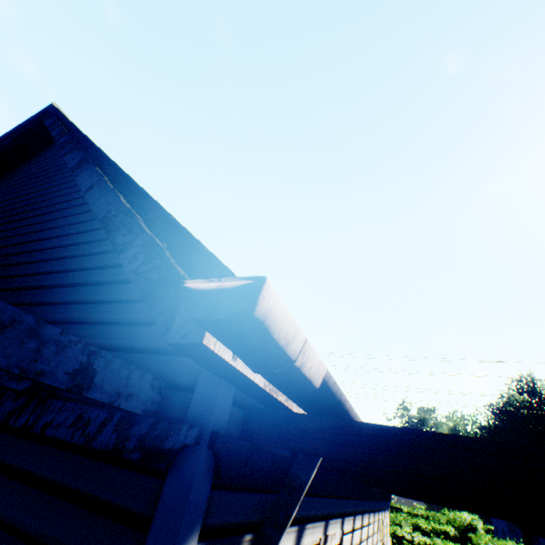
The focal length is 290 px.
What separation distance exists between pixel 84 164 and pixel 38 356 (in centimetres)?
237

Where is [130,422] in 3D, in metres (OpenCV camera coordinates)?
(-0.64, 0.68, 1.30)

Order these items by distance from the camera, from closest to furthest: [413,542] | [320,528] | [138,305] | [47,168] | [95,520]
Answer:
[95,520] → [138,305] → [320,528] → [47,168] → [413,542]

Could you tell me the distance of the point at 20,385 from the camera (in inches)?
60.0

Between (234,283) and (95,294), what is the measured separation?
1.78 meters

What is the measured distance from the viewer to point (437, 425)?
253 feet

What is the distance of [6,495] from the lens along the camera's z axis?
1381 millimetres

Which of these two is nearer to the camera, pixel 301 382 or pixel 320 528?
pixel 301 382

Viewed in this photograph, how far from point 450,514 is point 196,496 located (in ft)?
137

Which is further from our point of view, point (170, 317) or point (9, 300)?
point (9, 300)

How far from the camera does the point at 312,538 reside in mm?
2304

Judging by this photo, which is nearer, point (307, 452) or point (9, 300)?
point (307, 452)

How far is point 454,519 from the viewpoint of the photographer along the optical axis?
27078 mm

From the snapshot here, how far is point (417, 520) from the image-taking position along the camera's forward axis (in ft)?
85.7

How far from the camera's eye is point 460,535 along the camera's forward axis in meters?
24.7

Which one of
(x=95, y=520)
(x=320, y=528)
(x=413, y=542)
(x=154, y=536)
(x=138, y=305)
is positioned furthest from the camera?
(x=413, y=542)

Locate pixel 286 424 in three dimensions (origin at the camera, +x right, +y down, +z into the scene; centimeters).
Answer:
(6, 72, 138)

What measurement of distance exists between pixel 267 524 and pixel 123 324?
1.32m

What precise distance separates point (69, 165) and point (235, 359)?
9.38 feet

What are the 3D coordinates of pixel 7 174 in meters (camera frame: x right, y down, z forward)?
(-5.14, -1.88, 5.67)

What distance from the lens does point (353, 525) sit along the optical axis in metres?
3.77

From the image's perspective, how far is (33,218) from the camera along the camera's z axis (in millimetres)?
3596

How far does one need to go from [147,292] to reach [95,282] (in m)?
1.27
